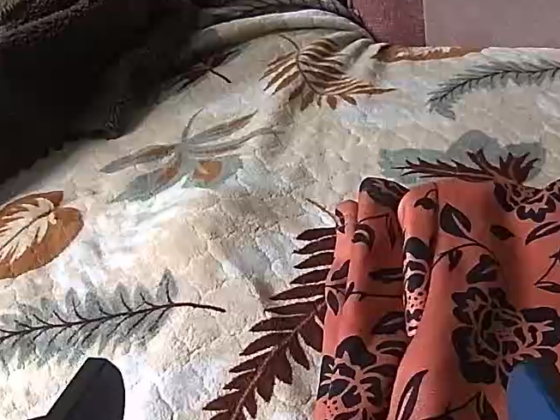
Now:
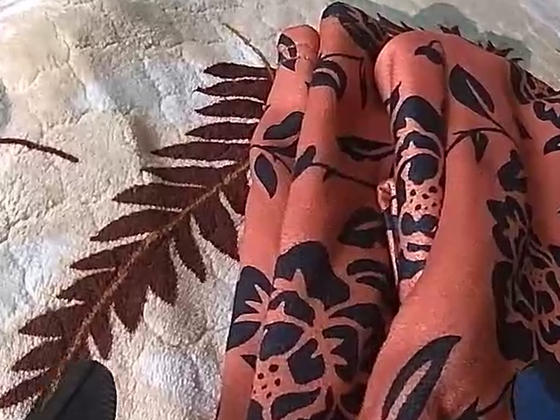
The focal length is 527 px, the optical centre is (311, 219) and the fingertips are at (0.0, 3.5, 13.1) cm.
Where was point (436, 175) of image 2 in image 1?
[423, 284]
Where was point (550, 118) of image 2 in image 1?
[529, 216]
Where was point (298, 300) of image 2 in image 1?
[346, 367]
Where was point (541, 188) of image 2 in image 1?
[521, 270]
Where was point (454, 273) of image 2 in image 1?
[427, 338]
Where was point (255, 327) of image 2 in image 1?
[328, 385]
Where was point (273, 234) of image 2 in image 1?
[334, 335]
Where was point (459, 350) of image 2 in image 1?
[427, 378]
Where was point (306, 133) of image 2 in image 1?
[350, 274]
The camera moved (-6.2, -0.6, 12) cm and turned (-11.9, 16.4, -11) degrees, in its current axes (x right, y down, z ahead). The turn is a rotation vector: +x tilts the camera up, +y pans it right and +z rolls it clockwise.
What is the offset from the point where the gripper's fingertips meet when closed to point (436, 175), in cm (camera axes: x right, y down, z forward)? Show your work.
In image 1: (423, 284)
Lens distortion: small
With the camera's turn undone = (423, 284) rotated by (11.9, -16.4, 11) degrees = (267, 179)
Shift in x = 267 - 436 = -169 px
Pixels from centre = 267 - 311 = -44 px
Depth = (focal length * move right - pixels from centre * move ahead) / shift = (527 * (-6.2) - (-44) * 12) / (-169) = (-3267.4 - (-528)) / (-169) = -2739.4 / (-169) = 16.2 cm
Right of the camera = (x - centre x) * depth / focal length = (436 - 311) * 16.2 / 527 = 3.8 cm
Down from the camera = (y - centre y) * depth / focal length = (175 - 219) * 16.2 / 527 = -1.4 cm
From the fingertips = (right, down, depth) - fingertips = (3.8, -1.4, 16.2) - (0.0, 3.5, 13.1) = (3.8, -4.9, 3.1) cm
Is that point where the fingertips would close? no
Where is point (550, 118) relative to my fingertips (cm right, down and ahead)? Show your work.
In image 1: (529, 216)
Lens distortion: significant, but it mostly cancels in the depth
With the camera's turn undone = (529, 216) rotated by (11.9, -16.4, 11) degrees = (376, 135)
Shift in x = 376 - 550 = -174 px
Pixels from centre = 376 - 311 = 65 px
Depth = (focal length * move right - pixels from centre * move ahead) / shift = (527 * (-6.2) - 65 * 12) / (-174) = (-3267.4 - 780) / (-174) = -4047.4 / (-174) = 23.3 cm
Right of the camera: about 11.5 cm
Down from the camera: about -4.9 cm
From the fingertips = (right, down, depth) - fingertips = (11.5, -4.9, 23.3) - (0.0, 3.5, 13.1) = (11.5, -8.4, 10.2) cm
Is that point where the fingertips would close? no
